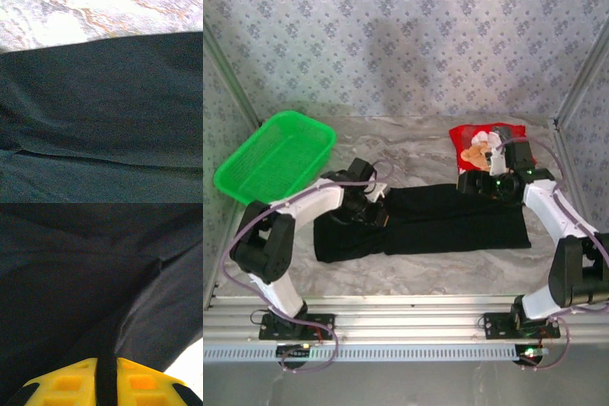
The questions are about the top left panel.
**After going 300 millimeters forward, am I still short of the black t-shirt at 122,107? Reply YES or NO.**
NO

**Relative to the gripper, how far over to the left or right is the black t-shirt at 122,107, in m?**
0.017 meters right

